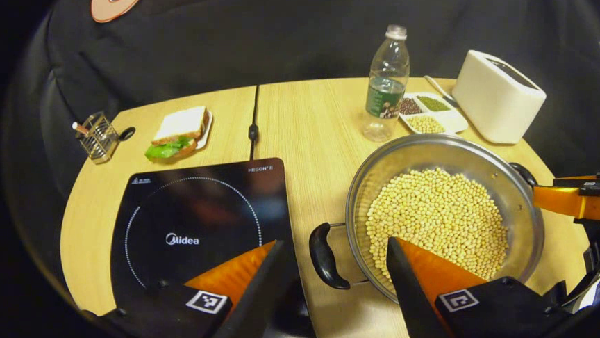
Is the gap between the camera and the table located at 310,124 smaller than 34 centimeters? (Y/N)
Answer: N
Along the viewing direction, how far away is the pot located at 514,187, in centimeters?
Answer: 20.1 centimeters from the camera.
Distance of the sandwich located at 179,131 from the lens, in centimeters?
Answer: Looks like 36.3 centimeters.
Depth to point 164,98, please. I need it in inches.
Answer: 21.3 inches or so.
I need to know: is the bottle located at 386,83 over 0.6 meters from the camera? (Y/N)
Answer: N
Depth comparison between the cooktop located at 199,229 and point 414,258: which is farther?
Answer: It would be the cooktop located at 199,229.
